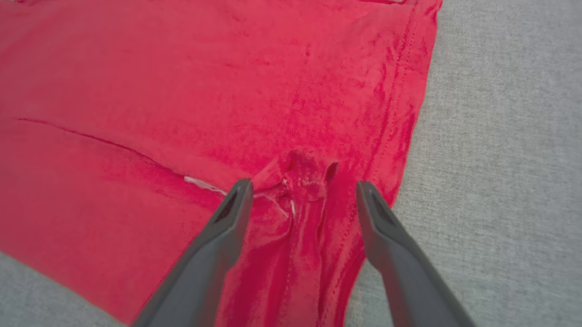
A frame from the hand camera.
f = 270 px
What is the range offset of pixel x=167, y=131 behind pixel x=408, y=113? (Unit: centimetres) 2.2 cm
Which object lies further away from the lens, the garment seen at x=163, y=78 or pixel x=497, y=228? The garment seen at x=163, y=78
From where this photo was taken, how far away is pixel x=141, y=135? (Unit: centimetres) 15.6 cm
What is the distance between the camera and pixel x=323, y=78? (Unit: centimetres) 15.4 cm
camera to pixel x=319, y=292 distance pls
(Unit: centimetres) 10.7 cm
